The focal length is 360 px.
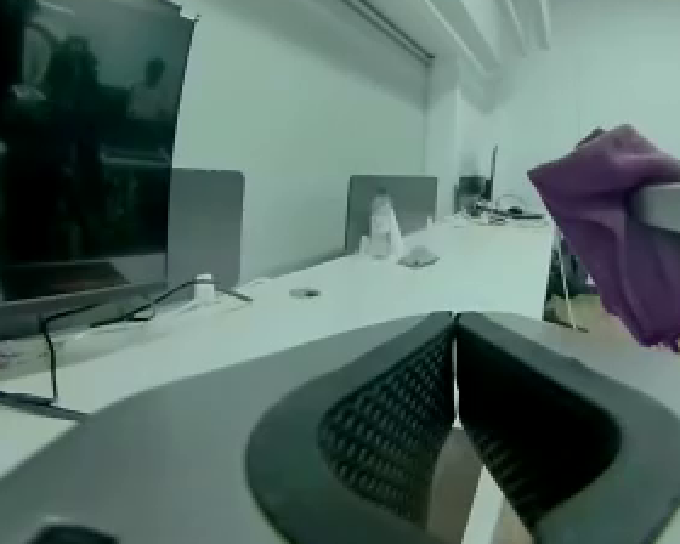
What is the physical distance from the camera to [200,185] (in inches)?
26.09

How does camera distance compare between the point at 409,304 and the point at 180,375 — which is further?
the point at 409,304

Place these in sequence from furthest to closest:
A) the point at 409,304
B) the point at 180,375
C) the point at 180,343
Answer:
the point at 409,304, the point at 180,343, the point at 180,375

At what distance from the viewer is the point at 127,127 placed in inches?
15.56

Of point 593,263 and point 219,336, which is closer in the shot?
point 593,263

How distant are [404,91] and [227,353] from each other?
171.6 centimetres

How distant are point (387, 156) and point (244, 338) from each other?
1389 mm

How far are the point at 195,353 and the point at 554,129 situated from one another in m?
2.846

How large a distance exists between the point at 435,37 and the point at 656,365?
2151mm

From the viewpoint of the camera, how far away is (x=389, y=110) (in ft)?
5.620

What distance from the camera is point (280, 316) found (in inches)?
28.01

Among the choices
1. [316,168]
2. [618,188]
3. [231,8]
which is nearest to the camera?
[618,188]

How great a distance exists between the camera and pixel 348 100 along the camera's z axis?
4.678 feet

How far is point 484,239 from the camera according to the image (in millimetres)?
1432

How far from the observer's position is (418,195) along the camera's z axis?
1.499 metres

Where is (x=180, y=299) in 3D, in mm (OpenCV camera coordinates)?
(-284, 59, 697)

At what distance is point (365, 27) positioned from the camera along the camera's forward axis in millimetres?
1381

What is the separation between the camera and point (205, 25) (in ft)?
2.738

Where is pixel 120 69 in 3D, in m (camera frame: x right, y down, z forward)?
(-0.259, -0.200, 0.360)

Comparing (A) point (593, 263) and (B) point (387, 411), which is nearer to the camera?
(B) point (387, 411)

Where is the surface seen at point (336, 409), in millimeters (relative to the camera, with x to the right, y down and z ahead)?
(-1, 27, 77)

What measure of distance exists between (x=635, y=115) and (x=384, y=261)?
96.80 inches

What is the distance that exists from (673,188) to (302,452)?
0.687 feet
